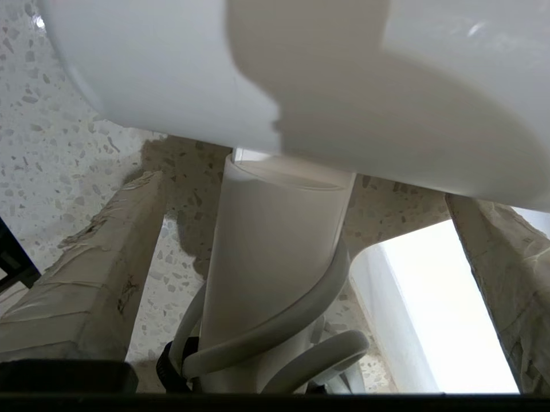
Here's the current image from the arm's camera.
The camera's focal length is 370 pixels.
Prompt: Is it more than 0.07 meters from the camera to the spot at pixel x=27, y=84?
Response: Yes.

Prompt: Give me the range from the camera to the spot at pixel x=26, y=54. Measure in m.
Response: About 0.150 meters.

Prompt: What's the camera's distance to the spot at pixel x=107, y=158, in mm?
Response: About 159 millimeters.

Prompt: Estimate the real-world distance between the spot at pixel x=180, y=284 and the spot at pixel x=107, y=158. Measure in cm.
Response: About 6.4 centimeters.

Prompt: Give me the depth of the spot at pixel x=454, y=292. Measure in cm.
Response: About 15.7 centimeters.

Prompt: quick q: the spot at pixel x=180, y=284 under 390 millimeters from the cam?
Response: Yes.

